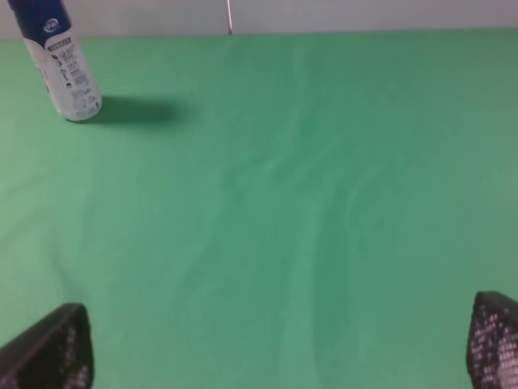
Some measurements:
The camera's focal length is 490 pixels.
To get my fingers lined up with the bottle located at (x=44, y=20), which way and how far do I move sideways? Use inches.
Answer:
left: 7.9
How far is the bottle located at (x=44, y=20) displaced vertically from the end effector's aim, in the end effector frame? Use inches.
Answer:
up: 2.0
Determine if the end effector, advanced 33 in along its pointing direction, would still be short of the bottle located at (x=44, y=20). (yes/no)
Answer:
No.
